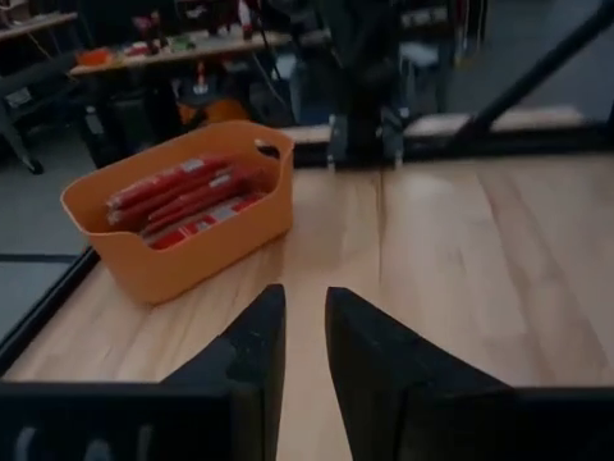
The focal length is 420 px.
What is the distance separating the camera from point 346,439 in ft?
1.074

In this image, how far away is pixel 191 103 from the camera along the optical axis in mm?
2681

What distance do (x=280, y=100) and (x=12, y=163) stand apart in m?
2.493

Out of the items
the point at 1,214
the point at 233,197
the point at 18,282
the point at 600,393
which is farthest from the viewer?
the point at 1,214

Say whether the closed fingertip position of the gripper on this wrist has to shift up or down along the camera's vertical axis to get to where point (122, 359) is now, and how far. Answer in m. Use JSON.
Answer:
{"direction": "down", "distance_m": 0.116}

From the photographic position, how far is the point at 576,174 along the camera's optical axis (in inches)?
23.60

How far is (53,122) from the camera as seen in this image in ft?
12.124

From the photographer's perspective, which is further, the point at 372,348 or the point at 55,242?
the point at 55,242

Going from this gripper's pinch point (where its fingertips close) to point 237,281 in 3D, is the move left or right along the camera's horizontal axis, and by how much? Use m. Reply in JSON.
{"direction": "left", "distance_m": 0.087}

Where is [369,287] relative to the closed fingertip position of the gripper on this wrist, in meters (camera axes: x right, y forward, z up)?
(0.067, 0.356, -0.043)

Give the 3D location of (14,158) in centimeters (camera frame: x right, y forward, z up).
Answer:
(-256.5, 341.5, 63.6)

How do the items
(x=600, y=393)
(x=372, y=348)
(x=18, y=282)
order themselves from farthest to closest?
(x=18, y=282) → (x=372, y=348) → (x=600, y=393)

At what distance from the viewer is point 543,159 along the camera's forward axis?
2.124 ft

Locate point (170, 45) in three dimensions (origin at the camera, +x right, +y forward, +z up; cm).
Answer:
(-95.0, 281.3, 128.7)

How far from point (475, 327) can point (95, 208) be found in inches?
17.96

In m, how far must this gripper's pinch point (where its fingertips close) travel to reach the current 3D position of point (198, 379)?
0.054

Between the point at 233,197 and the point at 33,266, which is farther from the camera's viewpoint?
the point at 33,266

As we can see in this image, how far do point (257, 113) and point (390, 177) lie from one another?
2.179m

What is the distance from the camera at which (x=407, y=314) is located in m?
0.428

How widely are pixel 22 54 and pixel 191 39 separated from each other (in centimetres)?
156.8

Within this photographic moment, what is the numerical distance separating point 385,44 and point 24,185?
11.111 ft

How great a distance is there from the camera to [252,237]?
0.519 m

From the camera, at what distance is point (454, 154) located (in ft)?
2.238

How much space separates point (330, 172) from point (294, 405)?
0.426 m

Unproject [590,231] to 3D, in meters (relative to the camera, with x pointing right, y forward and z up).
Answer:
(0.324, 0.499, -0.001)

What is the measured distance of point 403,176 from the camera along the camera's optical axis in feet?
2.164
